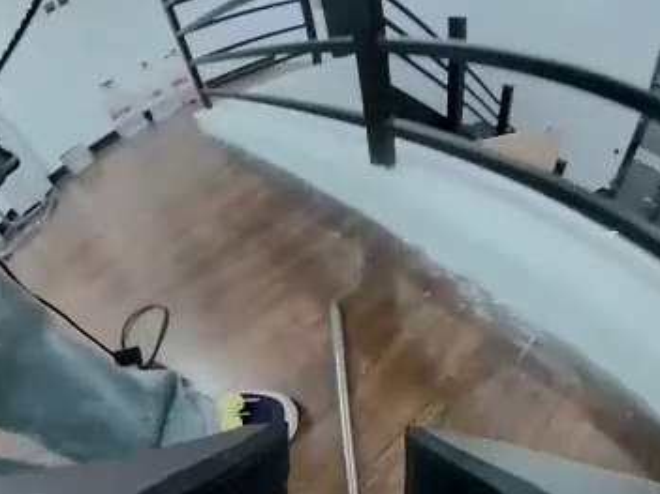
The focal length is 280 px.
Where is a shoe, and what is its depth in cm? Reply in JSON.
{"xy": [262, 406], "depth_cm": 41.7}
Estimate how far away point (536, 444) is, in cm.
37.7
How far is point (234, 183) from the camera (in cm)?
87.1
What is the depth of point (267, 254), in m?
0.67
